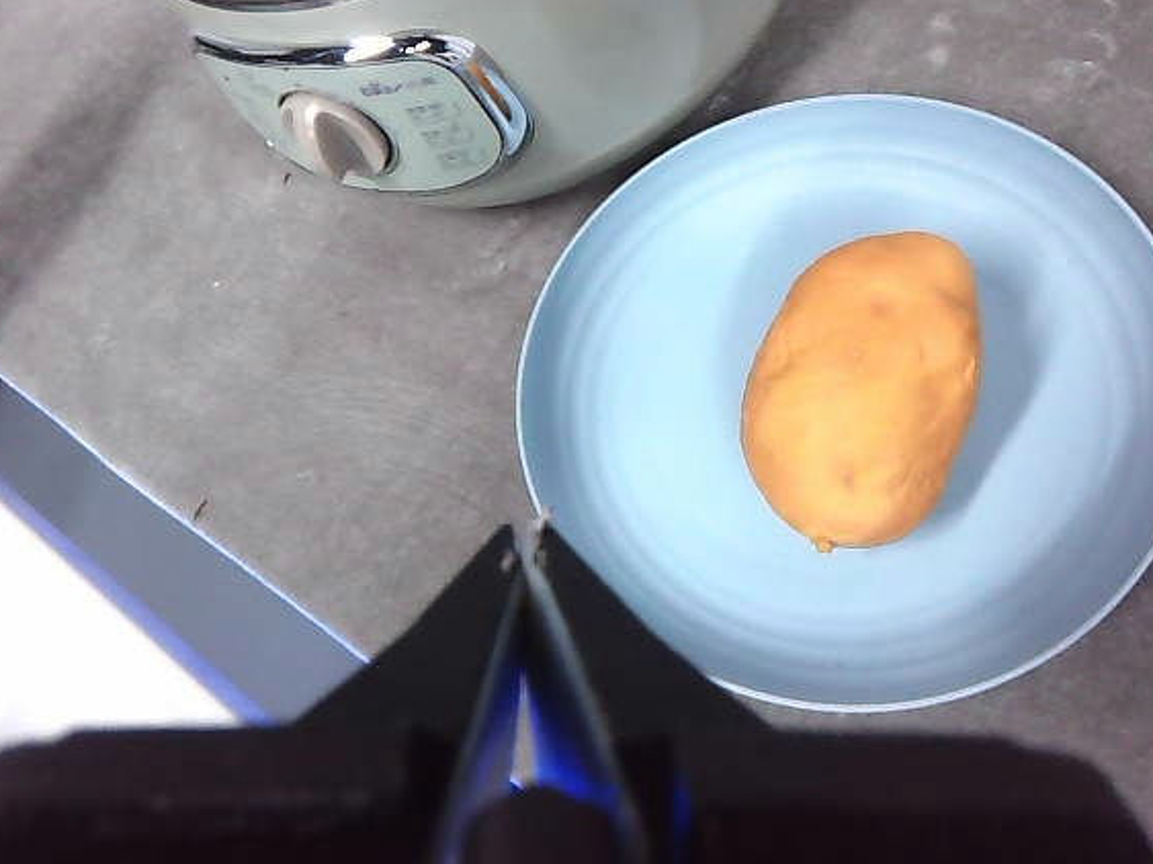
<question>what's the real distance the potato at (863, 383) to the plate at (658, 306)
(Unit: inches) Leave out the unit.</question>
<answer>4.1</answer>
<question>Which is the far one, the plate at (658, 306) or the potato at (863, 383)?</question>
<answer>plate</answer>
<question>The potato at (863, 383) — real length (inches)? Leave out the unit.</question>
<answer>3.6</answer>
